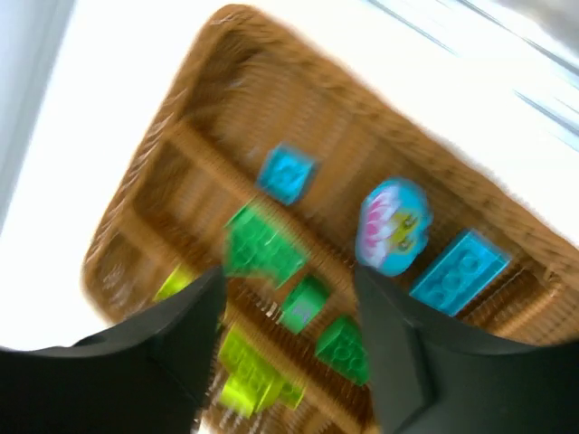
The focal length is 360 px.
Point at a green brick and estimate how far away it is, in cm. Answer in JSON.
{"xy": [304, 302], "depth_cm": 27.3}
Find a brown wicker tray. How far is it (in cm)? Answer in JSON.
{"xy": [251, 89], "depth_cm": 29.1}
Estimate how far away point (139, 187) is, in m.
0.290
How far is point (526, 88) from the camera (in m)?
0.241
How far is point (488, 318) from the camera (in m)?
0.228
